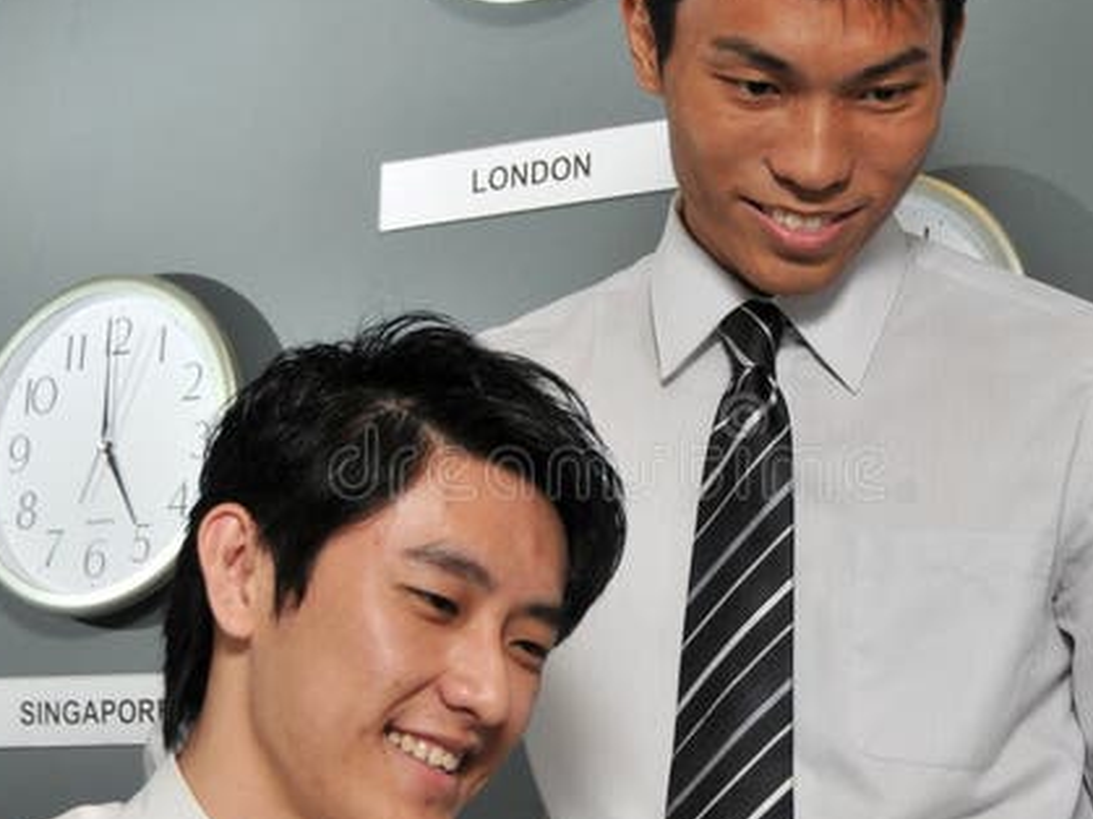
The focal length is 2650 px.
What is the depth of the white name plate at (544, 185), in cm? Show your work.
Edges: (377, 198), (669, 155)
Physical size ≈ 34.0 cm
Size in pixels = √((669 - 377)² + (198 - 155)²) = 295 px
Depth = focal length × physical size / size in pixels = 2650 × 34.0 / 295 = 305.4 cm
